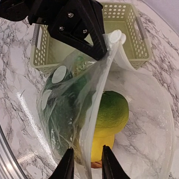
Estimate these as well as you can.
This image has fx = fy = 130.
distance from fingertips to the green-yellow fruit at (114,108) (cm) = 8.2
